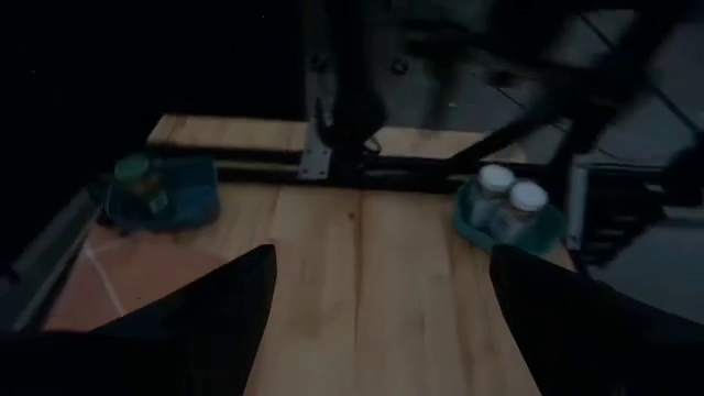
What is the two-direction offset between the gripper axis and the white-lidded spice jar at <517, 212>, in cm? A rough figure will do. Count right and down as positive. (22, 13)
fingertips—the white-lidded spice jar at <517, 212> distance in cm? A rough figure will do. 45
